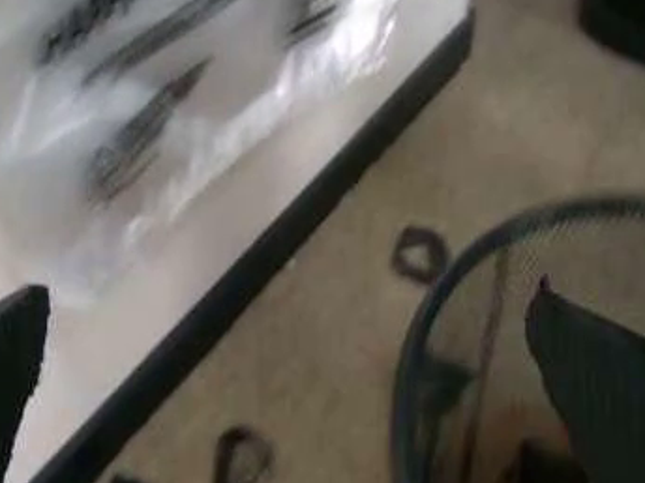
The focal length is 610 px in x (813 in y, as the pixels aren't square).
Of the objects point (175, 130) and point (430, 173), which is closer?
point (175, 130)

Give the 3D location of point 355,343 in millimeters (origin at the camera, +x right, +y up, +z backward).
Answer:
(32, -78, -619)

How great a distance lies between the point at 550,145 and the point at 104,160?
0.592 meters

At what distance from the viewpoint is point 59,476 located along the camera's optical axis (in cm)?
48.1

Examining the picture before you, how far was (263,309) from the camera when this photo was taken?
64.1 centimetres

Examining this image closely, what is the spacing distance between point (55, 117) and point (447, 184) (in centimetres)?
51.0

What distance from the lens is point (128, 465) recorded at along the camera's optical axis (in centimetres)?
53.0

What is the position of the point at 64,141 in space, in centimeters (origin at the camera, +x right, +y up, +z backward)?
(-15.3, 4.5, -34.8)

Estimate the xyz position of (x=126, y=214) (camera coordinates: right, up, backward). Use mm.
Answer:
(-128, 14, -388)

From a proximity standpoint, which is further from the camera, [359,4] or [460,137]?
[460,137]

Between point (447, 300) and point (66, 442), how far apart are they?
1.144 ft

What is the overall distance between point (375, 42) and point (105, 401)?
319 mm

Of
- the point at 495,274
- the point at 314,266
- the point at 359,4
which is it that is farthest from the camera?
the point at 314,266

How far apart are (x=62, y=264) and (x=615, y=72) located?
771mm

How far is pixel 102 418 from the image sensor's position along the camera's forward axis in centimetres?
50.7

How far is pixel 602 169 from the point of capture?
0.767 m

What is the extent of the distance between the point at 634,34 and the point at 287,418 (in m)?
0.624

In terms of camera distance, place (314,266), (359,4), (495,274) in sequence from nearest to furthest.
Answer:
(495,274)
(359,4)
(314,266)

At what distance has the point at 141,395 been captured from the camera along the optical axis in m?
0.541

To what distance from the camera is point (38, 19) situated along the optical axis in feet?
1.051

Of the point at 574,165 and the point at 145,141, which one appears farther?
the point at 574,165

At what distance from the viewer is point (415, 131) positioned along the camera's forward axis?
80.9cm

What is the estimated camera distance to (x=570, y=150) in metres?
0.788
